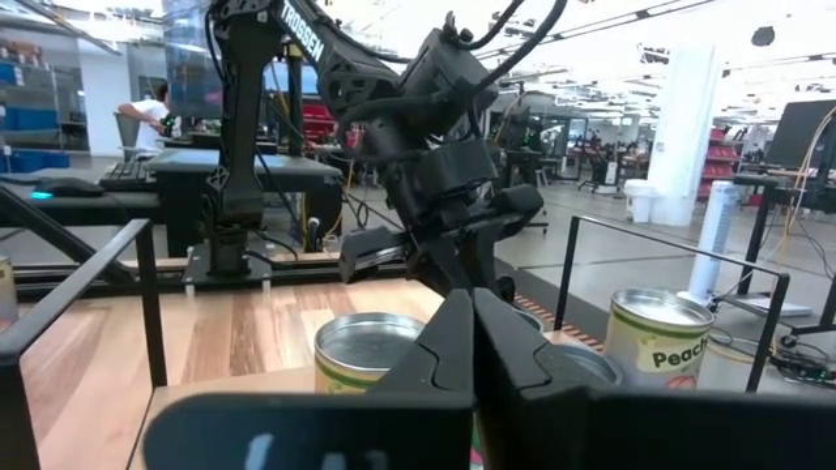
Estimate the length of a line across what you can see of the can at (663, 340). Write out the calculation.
True size ≈ 6.7 cm
Edges: (608, 331), (706, 347)
Size in the image = √((706 − 608)² + (347 − 331)²) = 99 px
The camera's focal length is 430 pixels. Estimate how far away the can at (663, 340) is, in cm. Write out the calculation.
Depth = focal length × true size ÷ size in the image = 430 × 6.7 ÷ 99 = 29.1 cm
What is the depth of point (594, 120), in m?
5.062
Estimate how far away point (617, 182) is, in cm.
495.6
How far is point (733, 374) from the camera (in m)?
2.276
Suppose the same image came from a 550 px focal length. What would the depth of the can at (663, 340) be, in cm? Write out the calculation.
Depth = focal length × true size ÷ size in the image = 550 × 6.7 ÷ 99 = 37.2 cm
